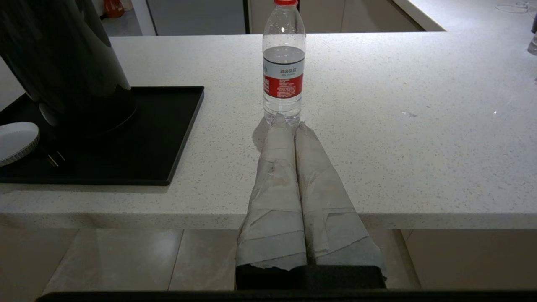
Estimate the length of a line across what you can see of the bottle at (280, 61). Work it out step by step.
True size ≈ 6.0 cm
Endpoints: (263, 61), (304, 61)
Size in the image = 304 - 263 = 41 px
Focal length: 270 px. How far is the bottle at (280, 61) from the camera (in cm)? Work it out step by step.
Depth = focal length · true size / size in the image = 270 · 6.0 / 41 = 39.5 cm
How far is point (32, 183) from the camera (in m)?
0.381
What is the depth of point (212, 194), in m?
0.369
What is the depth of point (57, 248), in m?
1.118
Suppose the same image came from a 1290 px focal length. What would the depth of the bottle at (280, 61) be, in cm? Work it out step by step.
Depth = focal length · true size / size in the image = 1290 · 6.0 / 41 = 188.8 cm
